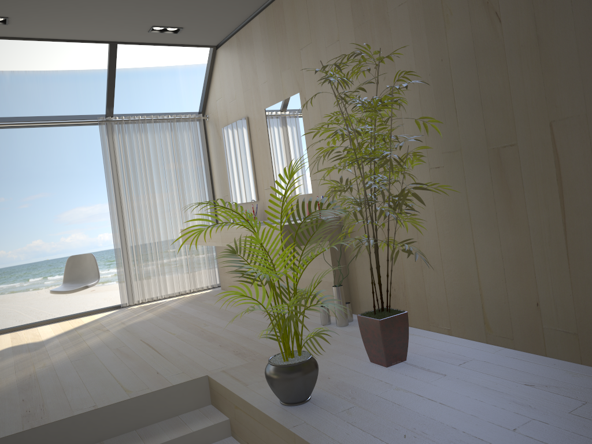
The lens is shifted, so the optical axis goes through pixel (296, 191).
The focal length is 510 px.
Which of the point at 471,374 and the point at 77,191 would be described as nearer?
the point at 471,374

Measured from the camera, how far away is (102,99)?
15.3m

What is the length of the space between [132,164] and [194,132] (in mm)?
838

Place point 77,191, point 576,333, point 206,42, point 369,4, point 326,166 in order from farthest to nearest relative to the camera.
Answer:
point 77,191
point 206,42
point 326,166
point 369,4
point 576,333

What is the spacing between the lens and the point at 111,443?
2.63 m

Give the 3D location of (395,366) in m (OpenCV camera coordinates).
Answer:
(0.53, 0.94, 2.73)

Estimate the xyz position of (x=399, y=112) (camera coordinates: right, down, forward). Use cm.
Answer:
(67, -51, 333)

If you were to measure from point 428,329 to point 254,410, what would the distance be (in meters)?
1.37

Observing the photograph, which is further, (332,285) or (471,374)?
(332,285)

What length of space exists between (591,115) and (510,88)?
0.44 metres

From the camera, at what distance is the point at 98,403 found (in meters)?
2.76

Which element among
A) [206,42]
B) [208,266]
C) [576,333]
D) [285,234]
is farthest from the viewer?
[208,266]

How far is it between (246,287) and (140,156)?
151 inches

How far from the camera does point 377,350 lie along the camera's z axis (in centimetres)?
276

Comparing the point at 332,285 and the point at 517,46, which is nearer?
the point at 517,46

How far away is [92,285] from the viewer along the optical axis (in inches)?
194

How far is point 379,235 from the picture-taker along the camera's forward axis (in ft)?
11.9

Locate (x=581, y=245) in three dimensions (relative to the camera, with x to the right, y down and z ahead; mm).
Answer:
(1329, 252, 2378)

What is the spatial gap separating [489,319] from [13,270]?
47.1 feet

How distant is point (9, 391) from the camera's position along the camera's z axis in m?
3.17

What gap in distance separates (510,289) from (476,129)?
885mm

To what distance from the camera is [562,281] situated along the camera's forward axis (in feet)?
8.14

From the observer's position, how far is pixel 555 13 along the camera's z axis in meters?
2.37
